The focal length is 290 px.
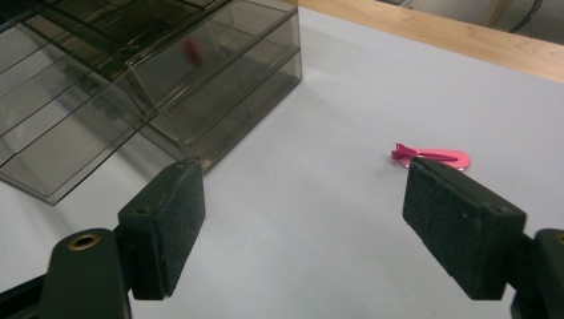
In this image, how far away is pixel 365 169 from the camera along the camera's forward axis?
0.213m

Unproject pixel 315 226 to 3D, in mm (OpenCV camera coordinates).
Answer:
(23, 44, 192)

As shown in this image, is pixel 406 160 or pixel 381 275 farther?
pixel 406 160

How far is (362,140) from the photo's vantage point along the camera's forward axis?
22.8 centimetres

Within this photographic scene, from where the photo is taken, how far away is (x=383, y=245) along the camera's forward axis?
180 millimetres

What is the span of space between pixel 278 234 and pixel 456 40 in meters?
0.284

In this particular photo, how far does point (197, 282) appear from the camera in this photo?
7.10 inches

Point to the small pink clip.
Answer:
(436, 157)

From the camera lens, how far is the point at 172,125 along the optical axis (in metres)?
0.180

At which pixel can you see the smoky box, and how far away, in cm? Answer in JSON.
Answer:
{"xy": [133, 85], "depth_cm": 15.4}

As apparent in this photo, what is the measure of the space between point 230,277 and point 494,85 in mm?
261

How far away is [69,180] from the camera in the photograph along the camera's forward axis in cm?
14.9

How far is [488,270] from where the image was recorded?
0.070 m

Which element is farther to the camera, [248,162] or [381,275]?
[248,162]

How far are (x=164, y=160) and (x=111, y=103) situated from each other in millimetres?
95

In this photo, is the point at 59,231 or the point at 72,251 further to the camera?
the point at 59,231

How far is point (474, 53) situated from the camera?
0.955 feet

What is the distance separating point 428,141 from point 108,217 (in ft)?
0.819

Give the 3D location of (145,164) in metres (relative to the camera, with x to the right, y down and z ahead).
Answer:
(-0.113, 0.003, 0.242)
